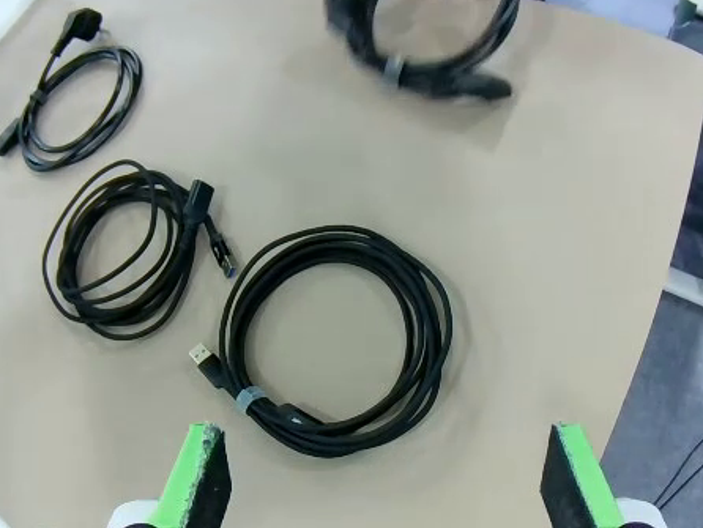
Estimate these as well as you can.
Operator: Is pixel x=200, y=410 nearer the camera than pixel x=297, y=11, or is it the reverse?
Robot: pixel x=200, y=410
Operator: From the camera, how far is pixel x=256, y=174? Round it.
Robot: about 44 cm
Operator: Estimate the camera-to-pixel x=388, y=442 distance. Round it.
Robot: about 33 cm
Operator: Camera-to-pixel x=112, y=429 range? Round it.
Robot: about 38 cm
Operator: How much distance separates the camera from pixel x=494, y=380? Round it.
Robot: about 34 cm
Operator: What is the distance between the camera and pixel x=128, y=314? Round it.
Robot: about 41 cm
